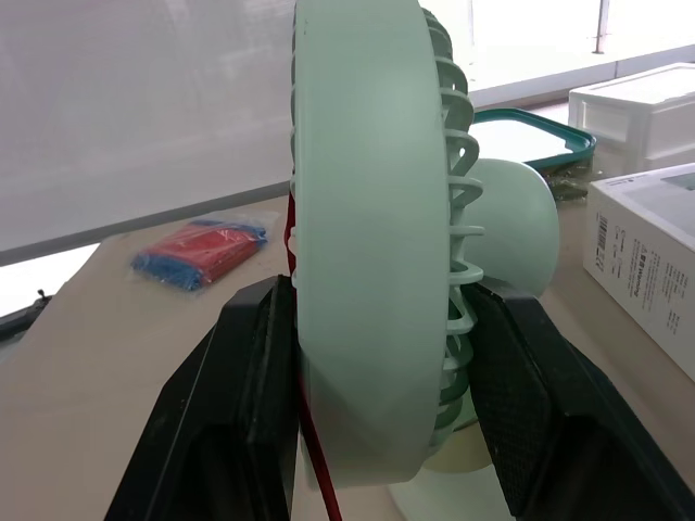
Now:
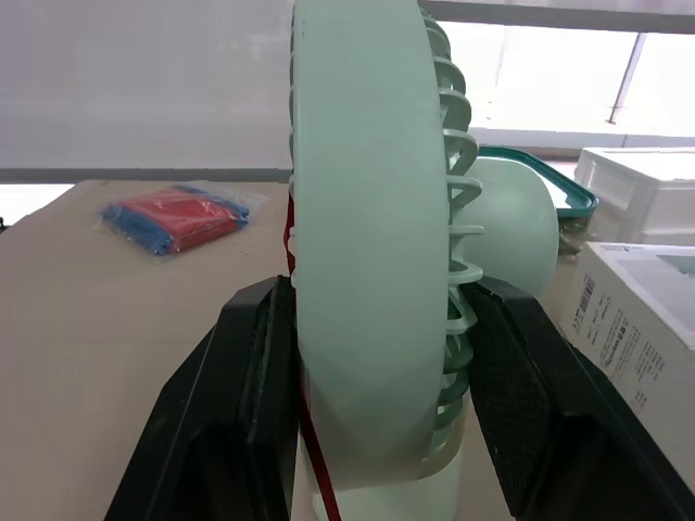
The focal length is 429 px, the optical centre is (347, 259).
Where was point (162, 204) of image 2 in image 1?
[184, 242]
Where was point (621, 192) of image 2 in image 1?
[617, 125]
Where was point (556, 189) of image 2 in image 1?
[553, 137]
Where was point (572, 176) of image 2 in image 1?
[566, 120]
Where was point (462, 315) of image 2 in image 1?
on the gripper
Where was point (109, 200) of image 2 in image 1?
[135, 250]
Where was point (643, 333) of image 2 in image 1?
[662, 256]
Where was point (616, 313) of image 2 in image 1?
[633, 243]
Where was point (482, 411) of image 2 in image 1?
on the gripper
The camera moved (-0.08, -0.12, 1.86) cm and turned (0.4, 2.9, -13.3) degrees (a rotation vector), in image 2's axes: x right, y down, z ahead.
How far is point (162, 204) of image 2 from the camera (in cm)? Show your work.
Match in image 1: (184, 242)
Lens distortion: small
Without the rotation = (184, 242) rotated by (-0.4, -2.9, 13.3) degrees = (167, 204)
Disparity in x = 167 - 162 = 5 px, too small to triangulate
Estimated depth ≈ 48.7 cm
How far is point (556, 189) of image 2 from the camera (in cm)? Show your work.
Match in image 1: (553, 137)
Lens distortion: small
Without the rotation = (553, 137) rotated by (-0.4, -2.9, 13.3) degrees = (548, 190)
Disparity in x = 548 - 556 = -8 px, too small to triangulate
Estimated depth ≈ 49.5 cm
